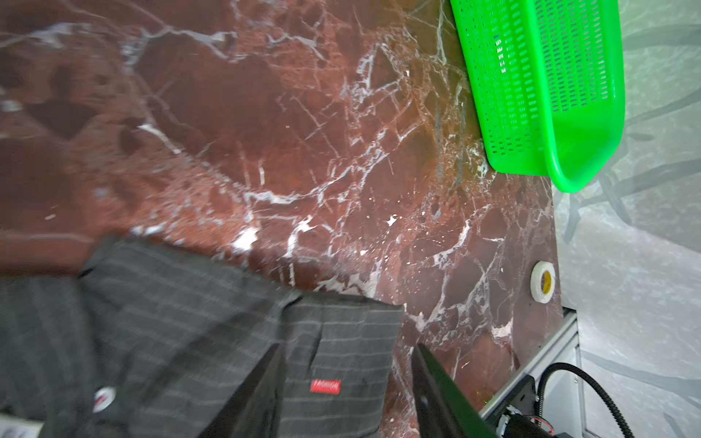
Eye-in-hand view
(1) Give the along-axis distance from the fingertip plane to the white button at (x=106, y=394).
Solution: 3.5 cm
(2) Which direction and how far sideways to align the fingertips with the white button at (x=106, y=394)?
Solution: 15.6 cm left
